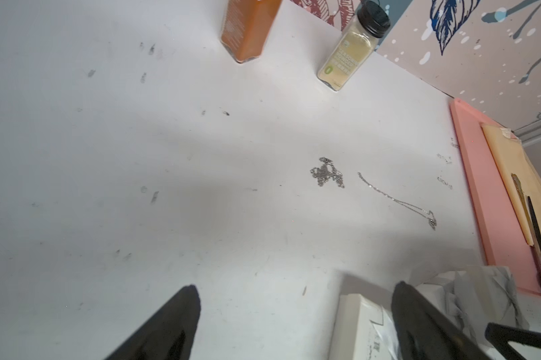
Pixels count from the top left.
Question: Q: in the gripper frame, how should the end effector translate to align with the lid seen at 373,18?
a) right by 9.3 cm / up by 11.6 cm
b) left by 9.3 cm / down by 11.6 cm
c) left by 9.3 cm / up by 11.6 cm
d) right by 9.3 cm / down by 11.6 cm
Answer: a) right by 9.3 cm / up by 11.6 cm

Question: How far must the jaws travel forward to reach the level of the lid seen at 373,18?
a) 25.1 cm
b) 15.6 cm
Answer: a) 25.1 cm

